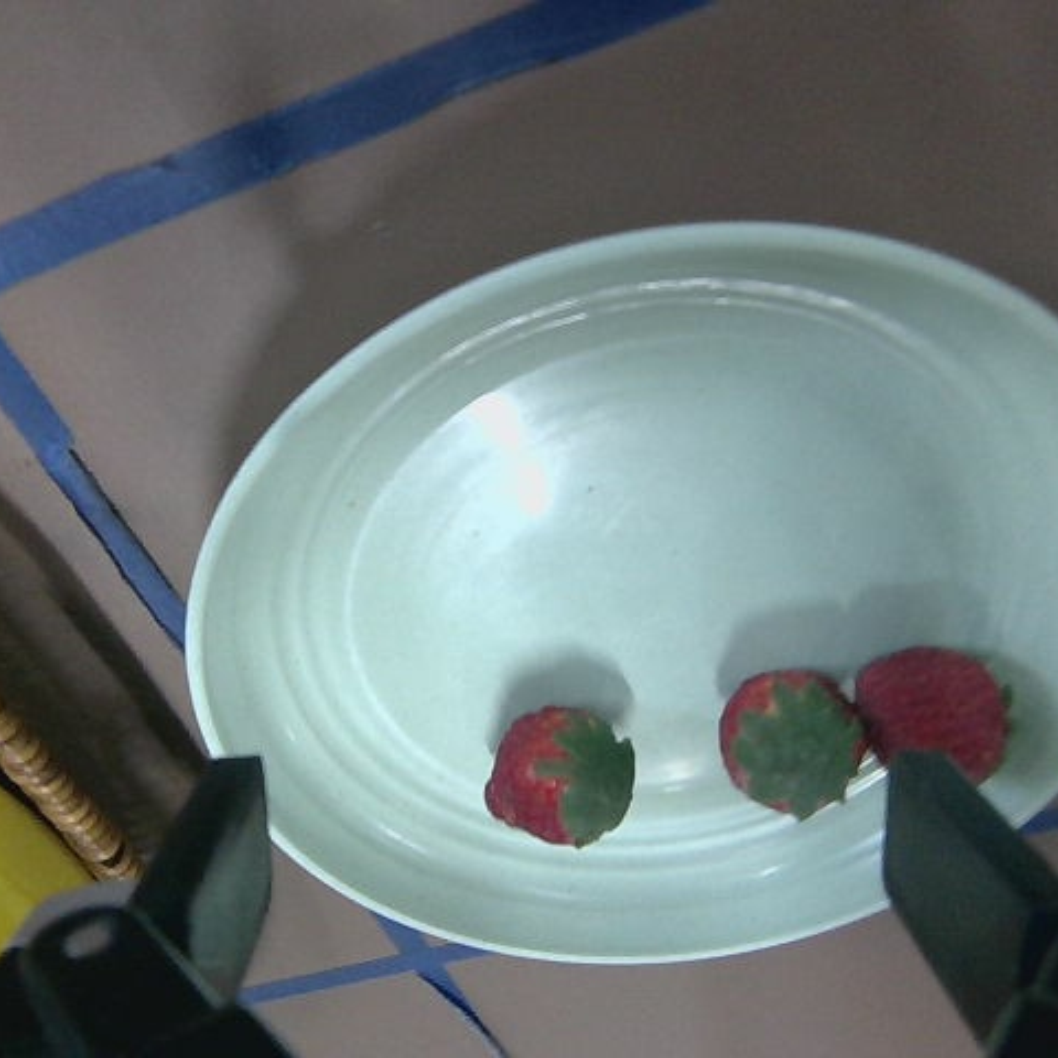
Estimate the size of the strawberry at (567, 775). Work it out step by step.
Physical span ≈ 3.3 cm
Edges: (497, 752), (630, 797)
Span in pixels = √((630 - 497)² + (797 - 752)²) = 140 px
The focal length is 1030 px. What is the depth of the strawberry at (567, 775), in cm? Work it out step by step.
Distance from the camera = focal length × physical span / span in pixels = 1030 × 3.3 / 140 = 24.3 cm
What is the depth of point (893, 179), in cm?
17.7
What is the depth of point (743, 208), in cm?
17.9
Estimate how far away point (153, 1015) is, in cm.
8.3
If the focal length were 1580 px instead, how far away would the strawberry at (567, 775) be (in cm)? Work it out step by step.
Distance from the camera = focal length × physical span / span in pixels = 1580 × 3.3 / 140 = 37.2 cm
